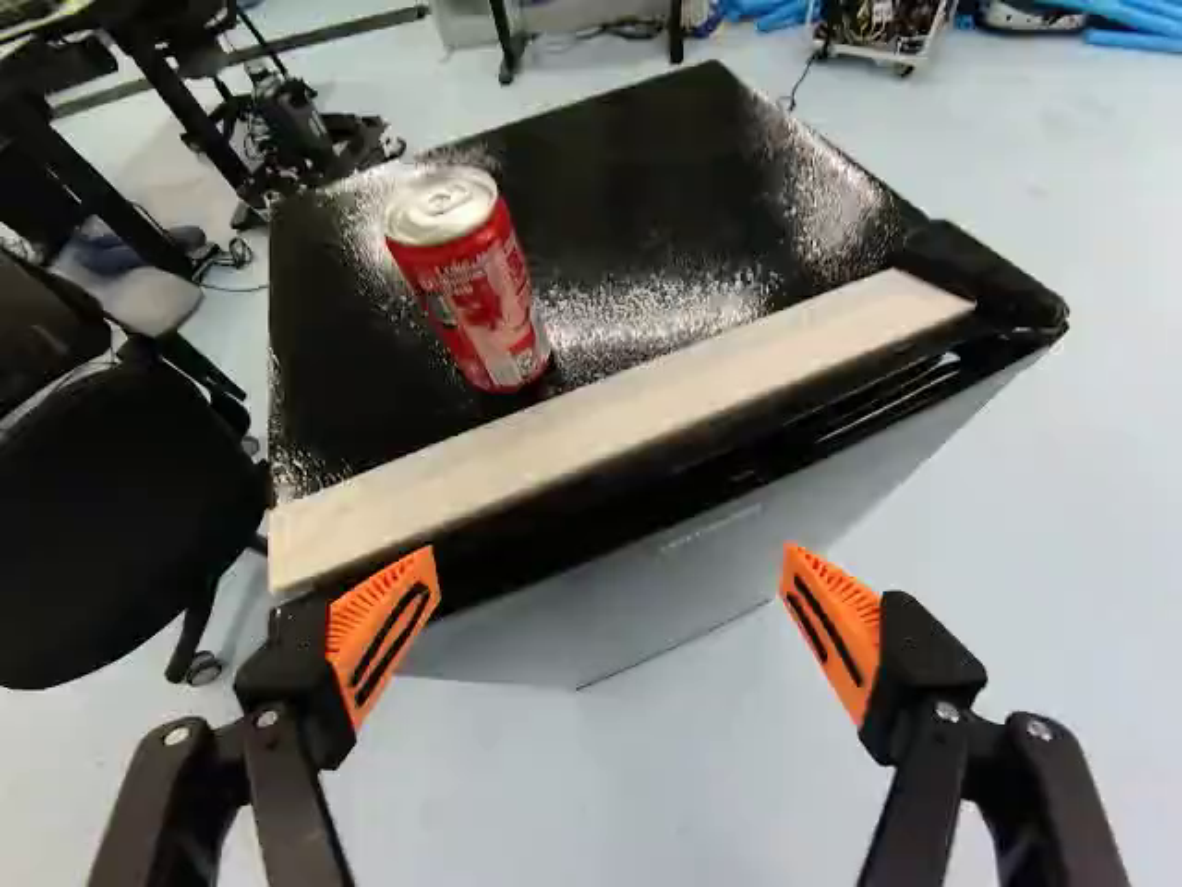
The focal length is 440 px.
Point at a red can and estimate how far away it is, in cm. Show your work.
Position in the image: (473, 296)
Opposite edges: (419, 305), (521, 249)
Size in pixels = √((521 - 419)² + (305 - 249)²) = 116 px
Actual size ≈ 5.7 cm
Depth = focal length × actual size / size in pixels = 440 × 5.7 / 116 = 21.6 cm
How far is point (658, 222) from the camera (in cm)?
33.7
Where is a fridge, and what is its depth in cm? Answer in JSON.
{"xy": [686, 194], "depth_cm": 35.1}
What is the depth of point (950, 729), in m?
0.10
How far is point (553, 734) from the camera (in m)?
0.87
